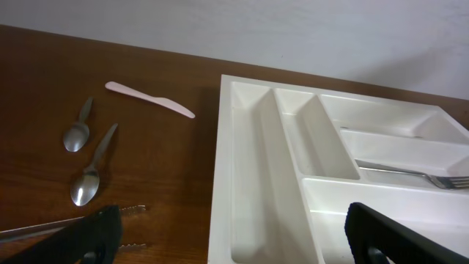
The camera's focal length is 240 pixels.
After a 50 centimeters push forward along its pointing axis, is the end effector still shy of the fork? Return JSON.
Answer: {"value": false}
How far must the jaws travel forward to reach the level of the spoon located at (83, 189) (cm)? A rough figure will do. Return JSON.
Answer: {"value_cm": 13}
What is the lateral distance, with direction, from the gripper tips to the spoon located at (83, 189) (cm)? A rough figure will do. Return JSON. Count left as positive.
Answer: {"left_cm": 16}
